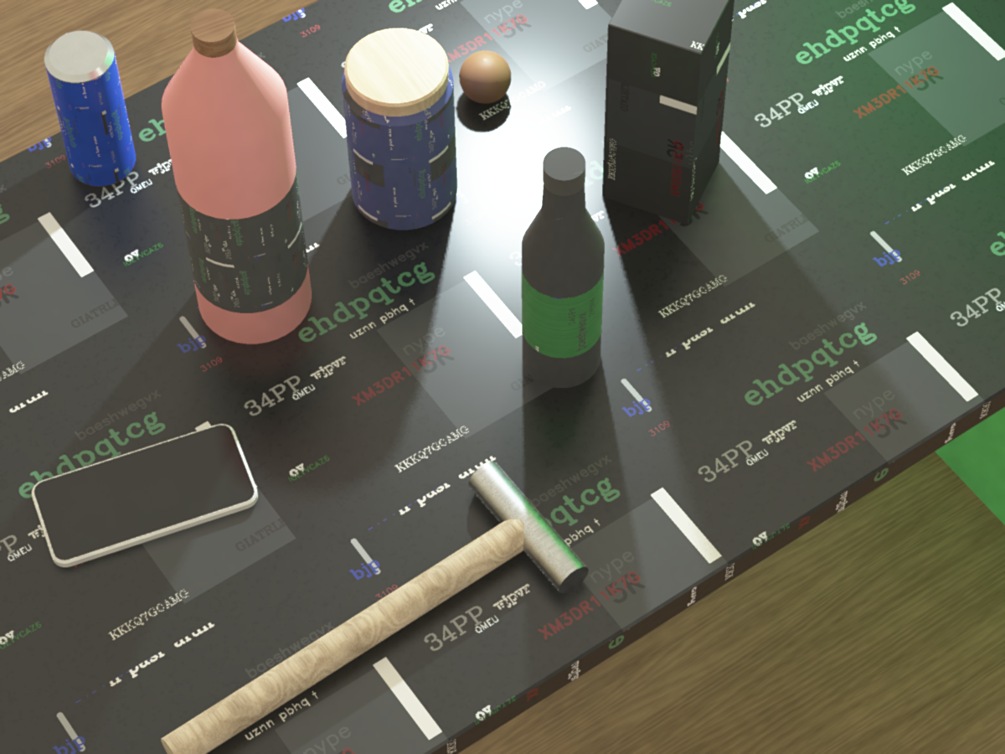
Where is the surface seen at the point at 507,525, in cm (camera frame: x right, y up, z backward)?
(0.4, -10.7, -180.4)

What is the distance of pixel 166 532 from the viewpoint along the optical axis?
5.994ft

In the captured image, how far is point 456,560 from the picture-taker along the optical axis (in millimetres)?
1787

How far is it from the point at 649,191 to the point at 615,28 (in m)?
0.177

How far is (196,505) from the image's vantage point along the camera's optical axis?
1836 mm

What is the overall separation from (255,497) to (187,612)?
0.336ft

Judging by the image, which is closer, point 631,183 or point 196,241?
point 196,241

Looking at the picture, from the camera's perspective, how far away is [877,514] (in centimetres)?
273.4

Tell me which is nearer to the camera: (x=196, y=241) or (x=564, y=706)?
(x=196, y=241)

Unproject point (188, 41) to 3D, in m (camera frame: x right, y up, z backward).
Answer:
(-0.391, 0.418, -3.134)

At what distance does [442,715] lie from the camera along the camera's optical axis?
174.7 cm

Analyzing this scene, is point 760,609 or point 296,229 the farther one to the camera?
point 760,609

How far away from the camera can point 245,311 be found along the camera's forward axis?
1892mm

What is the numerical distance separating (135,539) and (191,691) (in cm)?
12.9

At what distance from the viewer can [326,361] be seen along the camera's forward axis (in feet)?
6.290

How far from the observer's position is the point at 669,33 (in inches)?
72.09

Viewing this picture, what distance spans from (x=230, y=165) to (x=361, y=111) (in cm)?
16.4
